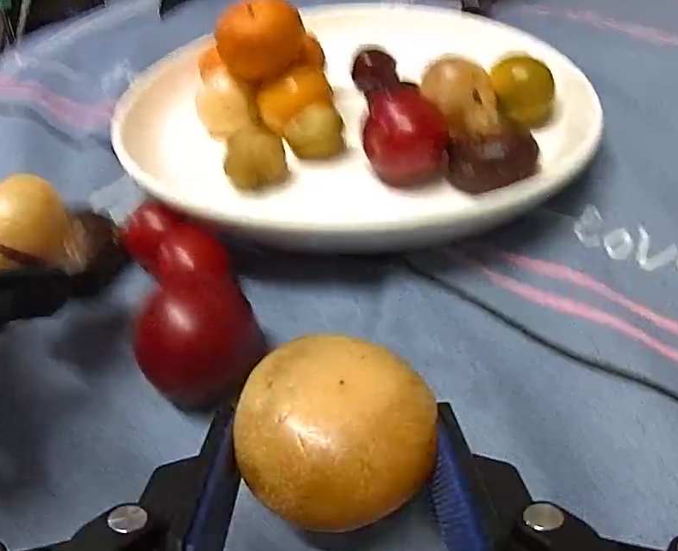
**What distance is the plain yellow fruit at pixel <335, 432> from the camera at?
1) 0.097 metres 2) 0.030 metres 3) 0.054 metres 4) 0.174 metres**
1)

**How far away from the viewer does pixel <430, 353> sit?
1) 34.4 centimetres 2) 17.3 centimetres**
2)

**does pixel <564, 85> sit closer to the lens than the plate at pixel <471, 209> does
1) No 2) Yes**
1)

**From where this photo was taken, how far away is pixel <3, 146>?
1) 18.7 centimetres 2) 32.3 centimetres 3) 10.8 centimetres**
2)

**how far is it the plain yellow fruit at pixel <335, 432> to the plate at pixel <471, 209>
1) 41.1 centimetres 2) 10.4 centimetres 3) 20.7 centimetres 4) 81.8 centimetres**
2)

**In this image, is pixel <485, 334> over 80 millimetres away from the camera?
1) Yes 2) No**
1)

